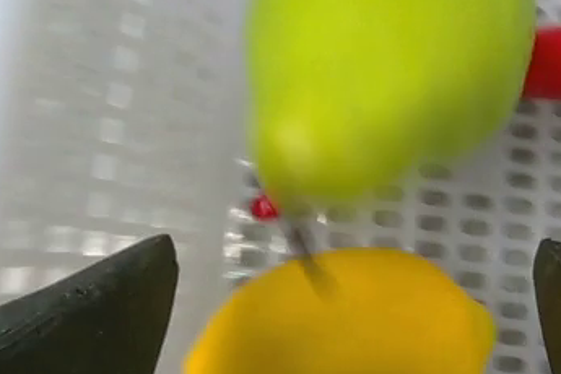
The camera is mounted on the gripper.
If the pebbled green fruit located at column 392, row 20 were shoved to the left across the picture, would it head toward the middle or the edge? Answer: the middle
If every pixel's x were replaced by width minus x, which side would the pebbled green fruit located at column 392, row 20 land on, left or right? Answer: left
In a 1x2 grid whose cells are indexed by increasing x, which cell contains the white lattice basket located at column 43, row 12, column 0 or column 1? Answer: column 0
